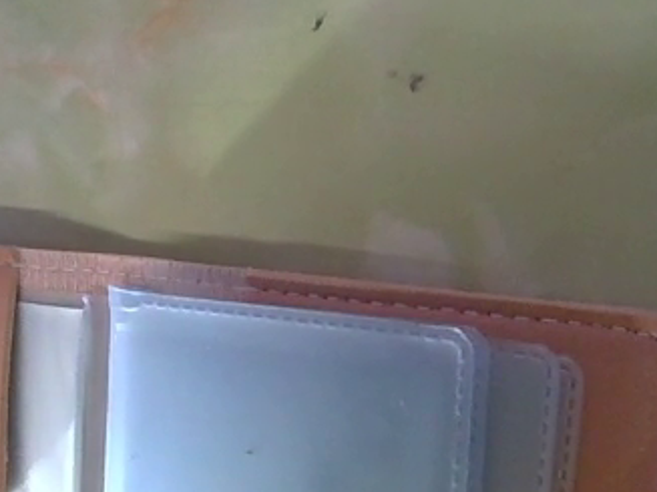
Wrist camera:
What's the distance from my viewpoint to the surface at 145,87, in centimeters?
Around 12.3 centimeters.

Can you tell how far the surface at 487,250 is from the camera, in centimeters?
Around 9.7 centimeters.

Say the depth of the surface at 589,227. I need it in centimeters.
Around 9.1 centimeters.

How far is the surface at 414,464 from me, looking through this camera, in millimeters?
Around 95 millimeters.

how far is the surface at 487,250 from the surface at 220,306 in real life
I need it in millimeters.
Around 38 millimeters.

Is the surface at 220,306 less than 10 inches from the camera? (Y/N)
Y.

